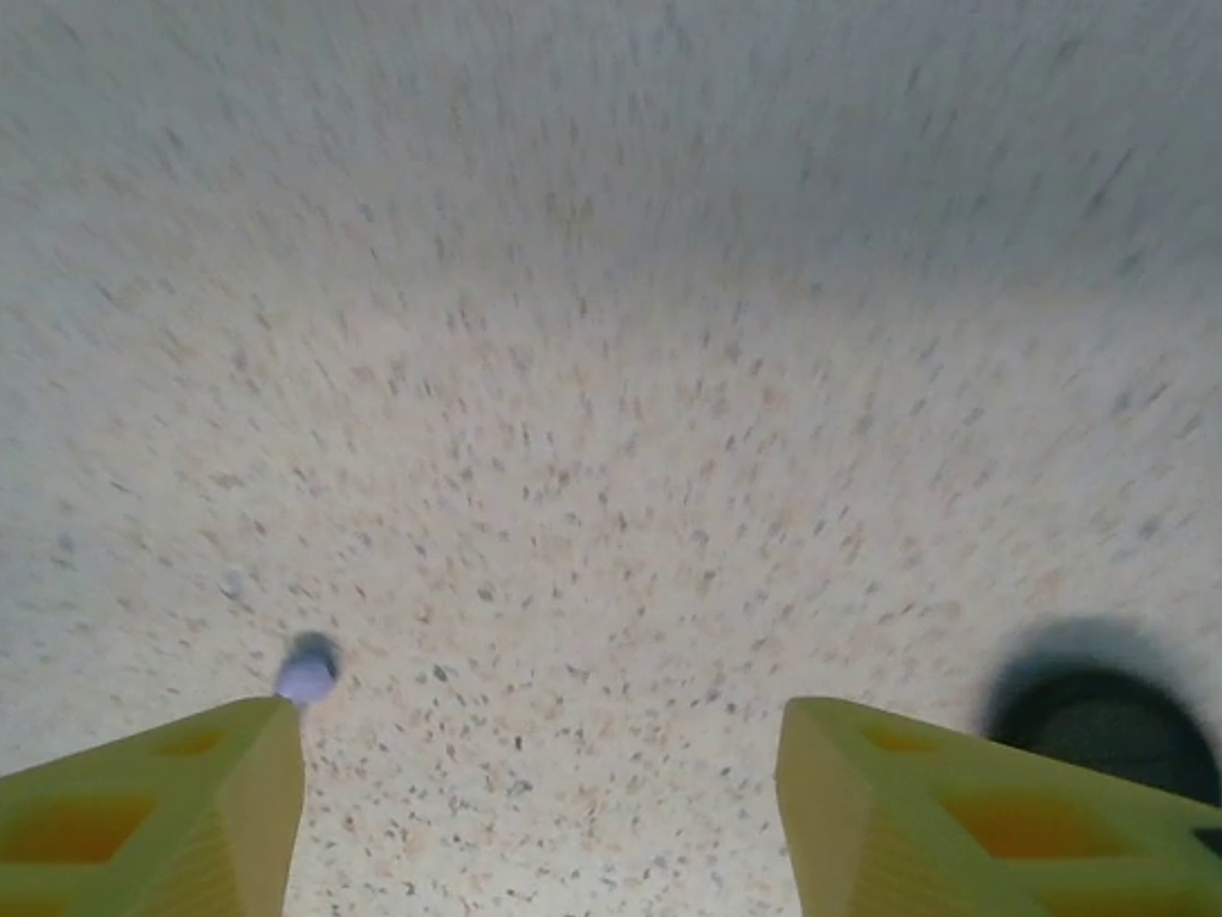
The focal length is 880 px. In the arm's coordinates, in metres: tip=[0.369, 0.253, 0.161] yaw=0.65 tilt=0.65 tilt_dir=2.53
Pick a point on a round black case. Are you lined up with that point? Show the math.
Round black case: at (1104, 709)
Where the gripper would land, going straight down: (665, 627)
Offset right in the picture ≈ 0.104 m
Offset up in the picture ≈ -0.019 m
Picture right, in the arm's axes = (cos(yaw), sin(yaw)) = (cos(0.65), sin(0.65)) = (0.796, 0.605)
Picture up, in the arm's axes = (-sin(yaw), cos(yaw)) = (-0.605, 0.796)
Move = offset right · picture right + offset up · picture up = 0.104 · (0.796, 0.605) + (-0.019) · (-0.605, 0.796) = (0.094, 0.048) m
Goal = tip + move = (0.369, 0.253) + (0.094, 0.048) = (0.463, 0.301) m
Length of the move = √(0.094² + 0.048²) = 0.106 m
Lined up (within 0.02 m)? 0.106 ≥ 0.02, so no
